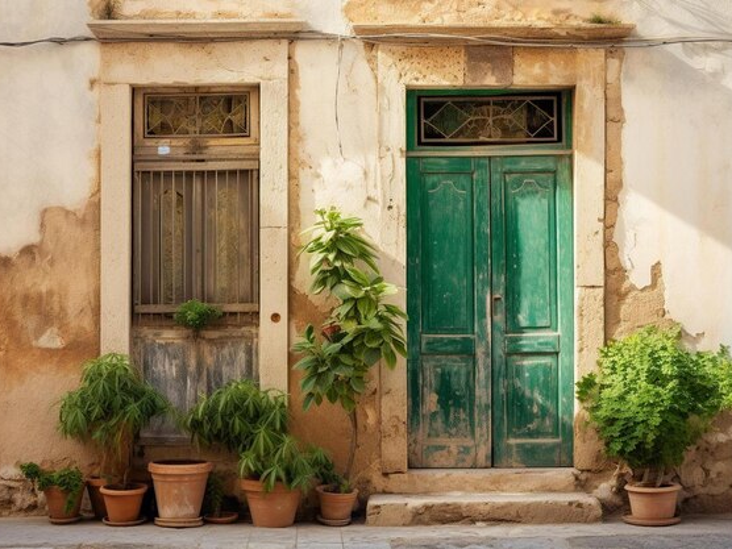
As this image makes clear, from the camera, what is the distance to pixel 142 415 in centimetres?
818

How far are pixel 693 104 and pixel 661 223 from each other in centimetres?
84

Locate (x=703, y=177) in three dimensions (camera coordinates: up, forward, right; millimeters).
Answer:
(661, 8630, 2292)

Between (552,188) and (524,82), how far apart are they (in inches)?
30.1

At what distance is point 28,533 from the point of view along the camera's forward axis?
800cm

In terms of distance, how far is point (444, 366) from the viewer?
8785mm

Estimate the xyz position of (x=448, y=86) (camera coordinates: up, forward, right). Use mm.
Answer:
(1281, 8668, 560)

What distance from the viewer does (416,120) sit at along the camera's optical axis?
29.0 feet

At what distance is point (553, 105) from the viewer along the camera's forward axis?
8.87 meters

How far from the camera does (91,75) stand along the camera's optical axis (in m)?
8.65

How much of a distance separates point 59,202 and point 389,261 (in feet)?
7.41

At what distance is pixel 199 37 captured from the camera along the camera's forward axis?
8642 mm

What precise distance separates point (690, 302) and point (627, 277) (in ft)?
1.50

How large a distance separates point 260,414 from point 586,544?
7.34 ft

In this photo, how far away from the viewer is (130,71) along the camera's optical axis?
28.4ft

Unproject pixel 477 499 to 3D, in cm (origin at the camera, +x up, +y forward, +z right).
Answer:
(-147, 830, 73)

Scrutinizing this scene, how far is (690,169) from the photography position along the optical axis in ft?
28.3

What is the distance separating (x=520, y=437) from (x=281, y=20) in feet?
10.7
